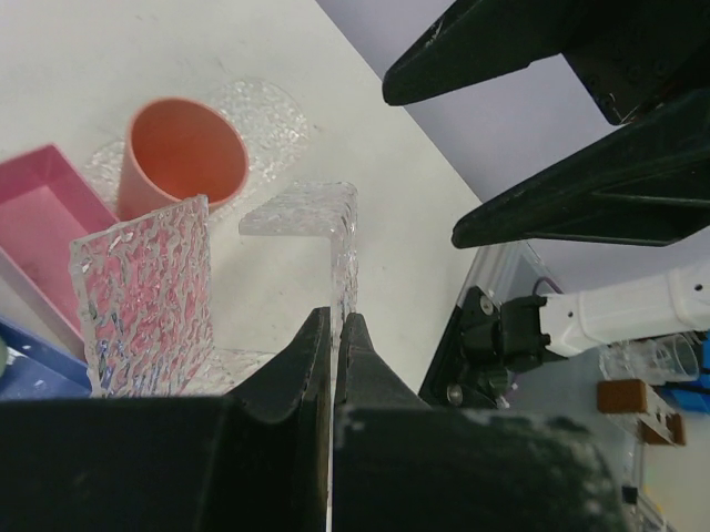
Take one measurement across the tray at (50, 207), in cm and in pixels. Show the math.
Real span ≈ 14.1 cm
Edge pixels: (58, 151), (58, 336)
Apparent span = 336 − 151 = 185 px
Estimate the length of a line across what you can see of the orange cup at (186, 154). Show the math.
Real span ≈ 8.8 cm
Edge pixels: (123, 161), (246, 148)
Apparent span = √((246 − 123)² + (161 − 148)²) = 124 px
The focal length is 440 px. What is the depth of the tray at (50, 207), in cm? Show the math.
Depth = focal length × real span ÷ apparent span = 440 × 14.1 ÷ 185 = 33.5 cm
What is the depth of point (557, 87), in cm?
62.3
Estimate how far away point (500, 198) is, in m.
0.12
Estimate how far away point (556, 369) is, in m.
0.77
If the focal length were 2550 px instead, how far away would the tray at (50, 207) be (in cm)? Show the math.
Depth = focal length × real span ÷ apparent span = 2550 × 14.1 ÷ 185 = 194.4 cm
